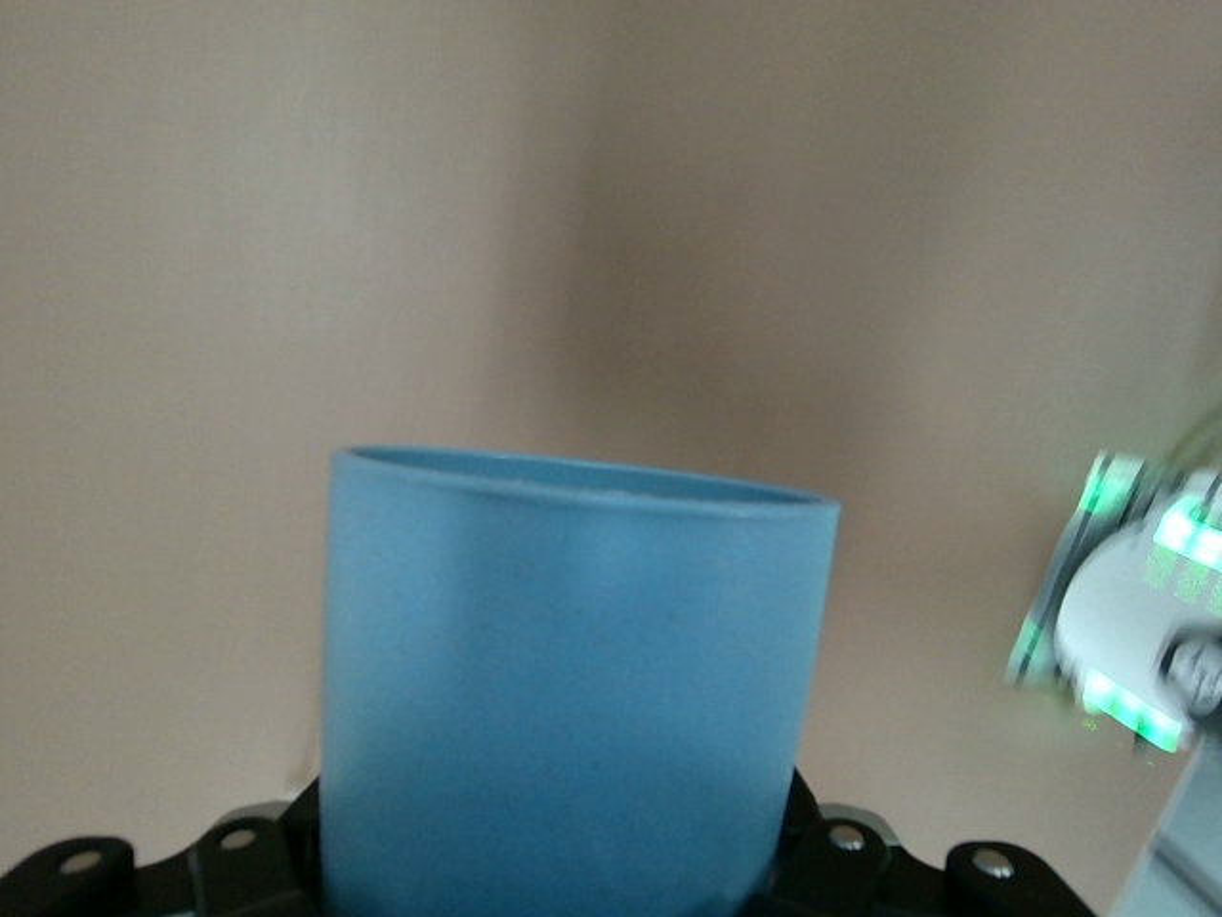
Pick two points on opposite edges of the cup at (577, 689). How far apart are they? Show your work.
Actual size ~ 6.9 cm
Edge pixels: (322, 679), (807, 698)
Apparent size = sqrt((807 - 322)**2 + (698 - 679)**2) = 485 px
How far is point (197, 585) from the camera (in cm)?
44.7
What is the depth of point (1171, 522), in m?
0.583
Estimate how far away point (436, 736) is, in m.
0.090
